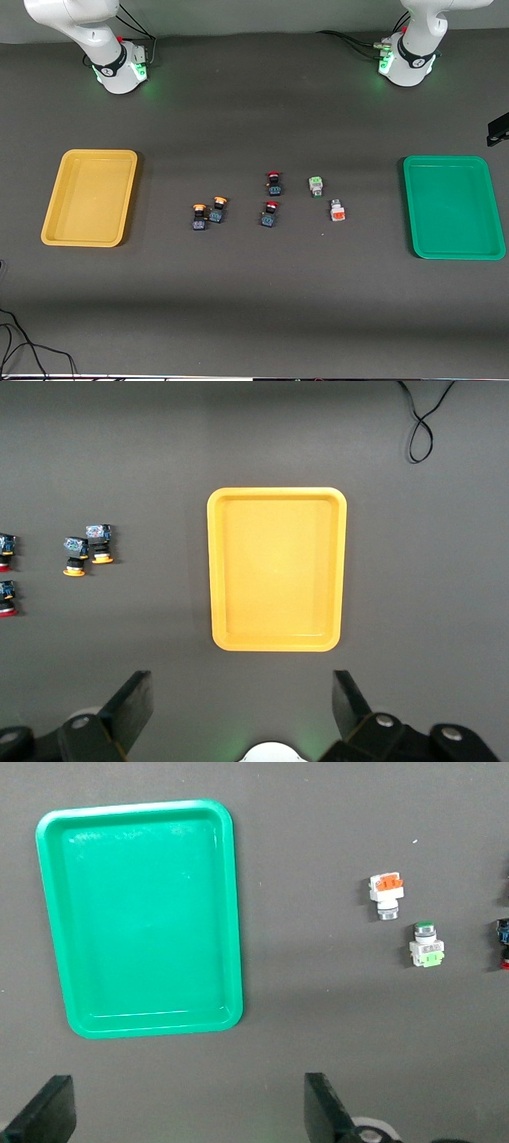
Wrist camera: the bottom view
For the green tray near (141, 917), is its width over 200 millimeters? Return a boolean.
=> true
